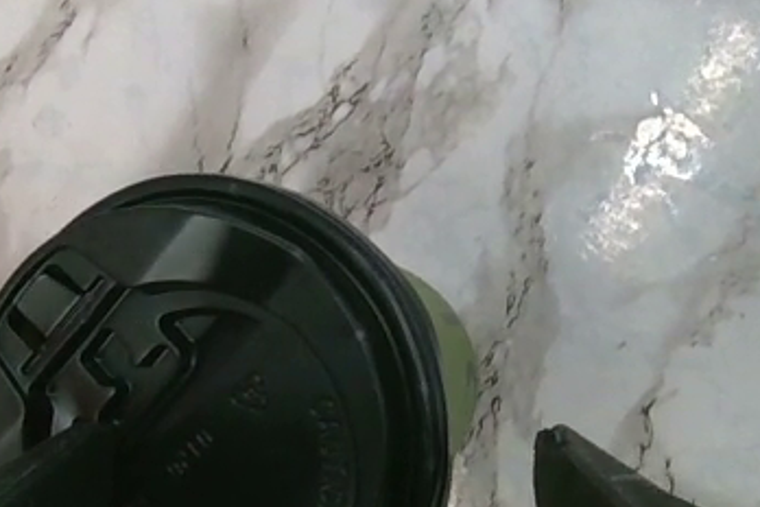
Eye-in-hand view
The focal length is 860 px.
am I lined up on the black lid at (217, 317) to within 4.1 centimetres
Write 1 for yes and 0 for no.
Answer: 1
